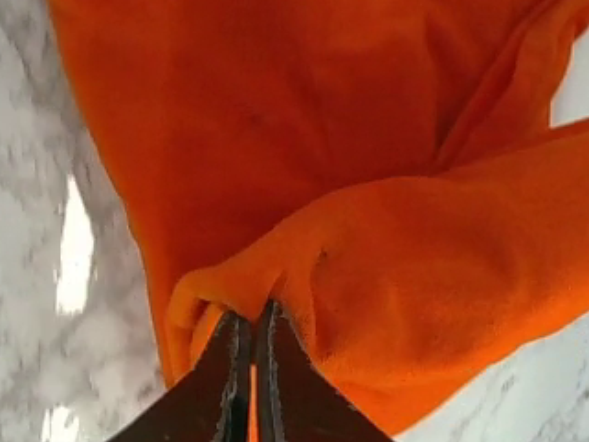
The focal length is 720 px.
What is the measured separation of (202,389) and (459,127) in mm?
179

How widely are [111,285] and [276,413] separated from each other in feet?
0.552

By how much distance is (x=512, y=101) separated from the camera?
0.846 feet

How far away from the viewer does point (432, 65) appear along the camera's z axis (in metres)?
0.245

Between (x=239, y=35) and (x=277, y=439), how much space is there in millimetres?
152

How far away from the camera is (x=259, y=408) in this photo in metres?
0.092

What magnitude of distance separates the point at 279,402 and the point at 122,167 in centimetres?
13.4

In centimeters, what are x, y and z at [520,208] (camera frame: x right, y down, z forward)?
(5.3, -0.3, 17.1)

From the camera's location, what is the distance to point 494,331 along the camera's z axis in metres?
0.163

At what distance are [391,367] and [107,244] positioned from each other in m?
0.117

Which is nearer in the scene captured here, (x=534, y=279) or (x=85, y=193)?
(x=534, y=279)

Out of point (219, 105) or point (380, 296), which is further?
point (219, 105)

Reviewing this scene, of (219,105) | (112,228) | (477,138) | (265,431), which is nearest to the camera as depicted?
(265,431)

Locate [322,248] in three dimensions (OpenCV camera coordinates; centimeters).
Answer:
(0.6, 0.6, 15.9)

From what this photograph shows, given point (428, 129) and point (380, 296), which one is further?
point (428, 129)

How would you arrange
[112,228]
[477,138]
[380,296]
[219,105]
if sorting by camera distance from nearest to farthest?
1. [380,296]
2. [219,105]
3. [112,228]
4. [477,138]

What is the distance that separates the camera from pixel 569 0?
0.848 feet

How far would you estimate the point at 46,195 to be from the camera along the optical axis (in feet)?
0.714

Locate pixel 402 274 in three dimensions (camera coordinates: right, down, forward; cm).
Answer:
(2.4, 1.2, 16.1)

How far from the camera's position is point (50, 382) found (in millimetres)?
250

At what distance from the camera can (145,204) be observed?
0.697 feet

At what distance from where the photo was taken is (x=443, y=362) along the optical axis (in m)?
0.161

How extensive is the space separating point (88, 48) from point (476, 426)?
307mm
